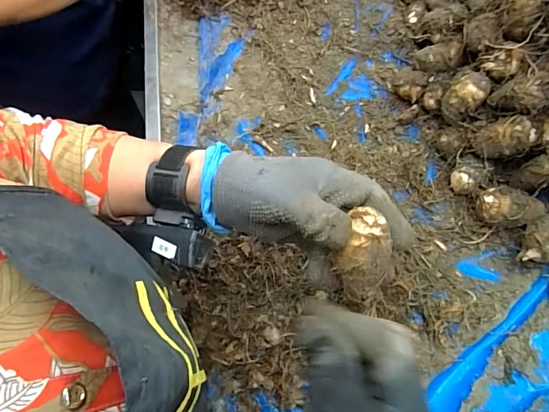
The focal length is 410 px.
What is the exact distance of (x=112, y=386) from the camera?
0.765ft

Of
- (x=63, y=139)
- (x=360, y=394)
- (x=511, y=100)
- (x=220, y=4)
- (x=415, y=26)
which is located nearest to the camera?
(x=360, y=394)

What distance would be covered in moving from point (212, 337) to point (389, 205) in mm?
237

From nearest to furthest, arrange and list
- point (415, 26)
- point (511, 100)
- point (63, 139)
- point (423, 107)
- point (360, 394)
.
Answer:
point (360, 394) → point (63, 139) → point (511, 100) → point (423, 107) → point (415, 26)

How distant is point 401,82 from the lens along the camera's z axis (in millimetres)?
527

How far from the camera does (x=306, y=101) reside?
55.5 cm

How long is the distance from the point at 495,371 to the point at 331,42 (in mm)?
471

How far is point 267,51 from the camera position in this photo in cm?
59.8

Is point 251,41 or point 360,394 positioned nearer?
point 360,394

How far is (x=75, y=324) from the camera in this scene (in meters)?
0.224

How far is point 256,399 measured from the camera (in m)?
0.410

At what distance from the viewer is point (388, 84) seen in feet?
1.848

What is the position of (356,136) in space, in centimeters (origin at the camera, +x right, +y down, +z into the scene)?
(10.7, -9.1, 52.9)

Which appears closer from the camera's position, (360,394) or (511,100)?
(360,394)

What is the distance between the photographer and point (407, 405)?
208mm

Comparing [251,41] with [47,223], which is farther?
[251,41]

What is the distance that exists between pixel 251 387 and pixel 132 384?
0.246 meters

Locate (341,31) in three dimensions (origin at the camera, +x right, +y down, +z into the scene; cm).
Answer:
(10.1, -26.1, 60.8)

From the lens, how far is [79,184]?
328mm

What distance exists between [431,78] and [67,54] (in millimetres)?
563

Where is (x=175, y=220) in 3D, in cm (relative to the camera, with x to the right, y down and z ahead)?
(-8.1, 1.2, 33.1)

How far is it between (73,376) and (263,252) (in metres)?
0.238

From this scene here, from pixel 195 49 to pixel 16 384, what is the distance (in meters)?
0.536
